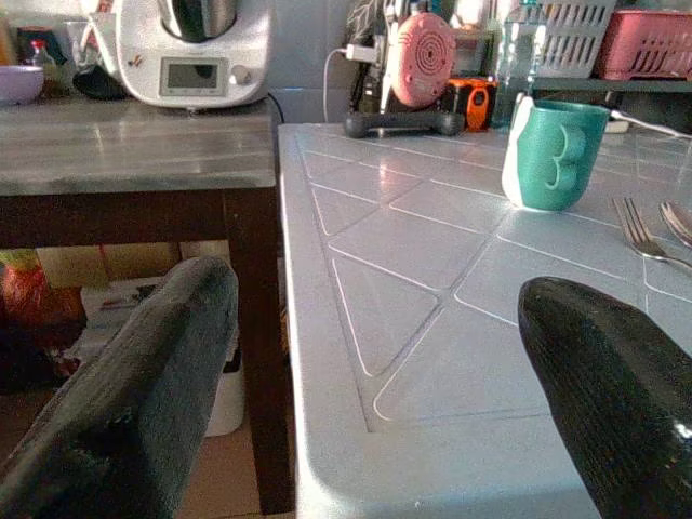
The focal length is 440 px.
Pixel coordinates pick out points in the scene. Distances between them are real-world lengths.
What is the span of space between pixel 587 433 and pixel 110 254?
1103 millimetres

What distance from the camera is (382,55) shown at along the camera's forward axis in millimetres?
850

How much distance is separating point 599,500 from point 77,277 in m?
1.166

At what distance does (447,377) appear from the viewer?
0.209 m

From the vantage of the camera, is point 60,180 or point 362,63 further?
point 362,63

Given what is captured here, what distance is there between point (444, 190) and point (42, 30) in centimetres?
98.8

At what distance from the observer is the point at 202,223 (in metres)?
0.532

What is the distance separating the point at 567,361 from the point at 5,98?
1.100 metres

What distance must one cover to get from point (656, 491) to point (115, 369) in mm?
79

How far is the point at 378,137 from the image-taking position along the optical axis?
2.285 feet

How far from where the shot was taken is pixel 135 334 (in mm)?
68

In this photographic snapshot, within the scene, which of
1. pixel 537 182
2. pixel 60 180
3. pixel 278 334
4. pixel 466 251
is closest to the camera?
pixel 466 251

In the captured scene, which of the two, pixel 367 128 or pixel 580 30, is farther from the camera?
pixel 580 30

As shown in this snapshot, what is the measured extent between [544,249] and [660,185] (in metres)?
0.289

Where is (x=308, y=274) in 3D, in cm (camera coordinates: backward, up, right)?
(-29.7, -1.1, -2.7)

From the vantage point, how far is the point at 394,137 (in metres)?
0.699

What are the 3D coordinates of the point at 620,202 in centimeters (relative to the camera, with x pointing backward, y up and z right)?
(-42.8, 5.4, 26.9)

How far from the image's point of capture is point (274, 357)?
66.7 centimetres

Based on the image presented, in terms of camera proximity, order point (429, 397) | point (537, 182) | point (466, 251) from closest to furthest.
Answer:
point (429, 397) < point (466, 251) < point (537, 182)

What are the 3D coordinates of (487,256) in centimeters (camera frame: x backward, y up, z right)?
(-32.5, 0.1, 10.4)

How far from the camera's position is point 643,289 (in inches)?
11.47

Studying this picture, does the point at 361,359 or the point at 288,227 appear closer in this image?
the point at 361,359

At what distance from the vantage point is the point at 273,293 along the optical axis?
60.9cm
